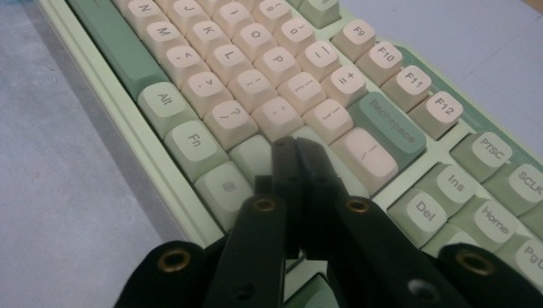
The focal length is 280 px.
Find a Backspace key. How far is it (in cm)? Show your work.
Position in the image: (387, 126)
Endpoints: (362, 98), (416, 158)
Apparent span = sqrt((416 - 362)^2 + (158 - 98)^2) = 81 px
Actual span ≈ 3.5 cm
Depth = focal length * actual span / apparent span = 280 * 3.5 / 81 = 12.1 cm
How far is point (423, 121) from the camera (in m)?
0.131
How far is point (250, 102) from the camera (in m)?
0.123
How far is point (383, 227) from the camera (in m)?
0.064
